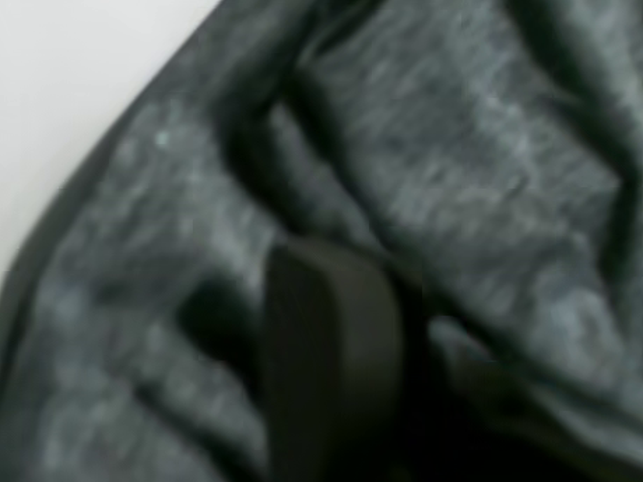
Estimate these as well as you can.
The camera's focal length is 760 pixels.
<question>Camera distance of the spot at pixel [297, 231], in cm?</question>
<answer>about 17.8 centimeters</answer>
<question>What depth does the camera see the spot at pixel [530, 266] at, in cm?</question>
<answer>about 22.9 centimeters</answer>
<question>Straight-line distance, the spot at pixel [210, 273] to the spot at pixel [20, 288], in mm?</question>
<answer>about 44 millimeters</answer>
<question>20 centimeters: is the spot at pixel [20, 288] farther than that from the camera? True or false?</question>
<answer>false</answer>
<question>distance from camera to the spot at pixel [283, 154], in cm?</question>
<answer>about 17.4 centimeters</answer>
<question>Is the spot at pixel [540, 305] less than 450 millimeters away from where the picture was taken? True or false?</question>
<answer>true</answer>
